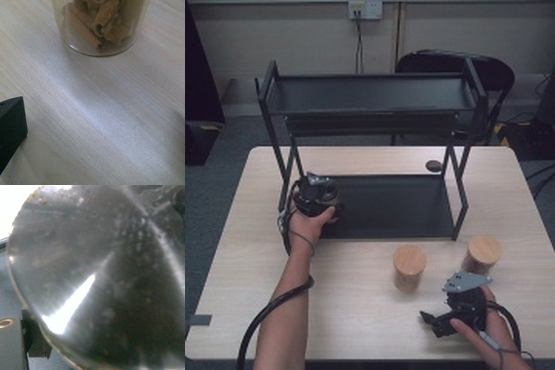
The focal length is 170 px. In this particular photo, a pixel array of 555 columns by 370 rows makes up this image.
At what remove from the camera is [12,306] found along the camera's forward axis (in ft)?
0.460

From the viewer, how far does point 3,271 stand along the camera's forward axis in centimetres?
15.9

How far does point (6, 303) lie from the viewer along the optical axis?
0.465 ft

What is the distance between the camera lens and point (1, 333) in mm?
71

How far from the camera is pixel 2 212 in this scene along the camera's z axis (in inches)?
8.75

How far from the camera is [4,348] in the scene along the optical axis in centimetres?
6.3

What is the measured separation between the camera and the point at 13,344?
0.065 m

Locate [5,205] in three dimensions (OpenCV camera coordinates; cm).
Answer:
(-11.7, -9.8, 23.0)

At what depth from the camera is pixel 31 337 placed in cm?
8.1

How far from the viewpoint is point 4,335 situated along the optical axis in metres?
0.070
